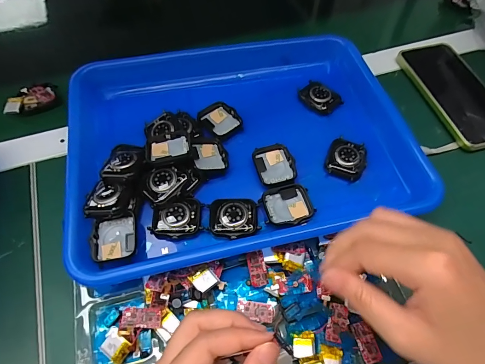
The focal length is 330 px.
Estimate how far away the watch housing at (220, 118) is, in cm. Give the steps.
Opposite edges: (206, 129), (235, 109)
Real span ≈ 3.8 cm
Span in pixels = √((235 − 206)² + (129 − 109)²) = 35 px
Depth = focal length × real span / span in pixels = 330 × 3.8 / 35 = 35.8 cm
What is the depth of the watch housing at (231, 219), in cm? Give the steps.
Opposite edges: (209, 219), (257, 219)
Real span ≈ 4.3 cm
Span in pixels = 257 − 209 = 48 px
Depth = focal length × real span / span in pixels = 330 × 4.3 / 48 = 29.6 cm
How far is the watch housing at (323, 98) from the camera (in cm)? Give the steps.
Opposite edges: (302, 88), (336, 108)
Real span ≈ 4.4 cm
Span in pixels = √((336 − 302)² + (108 − 88)²) = 39 px
Depth = focal length × real span / span in pixels = 330 × 4.4 / 39 = 37.2 cm
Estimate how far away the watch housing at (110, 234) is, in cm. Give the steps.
Opposite edges: (133, 213), (94, 261)
Real span ≈ 5.1 cm
Span in pixels = √((133 − 94)² + (261 − 213)²) = 62 px
Depth = focal length × real span / span in pixels = 330 × 5.1 / 62 = 27.1 cm
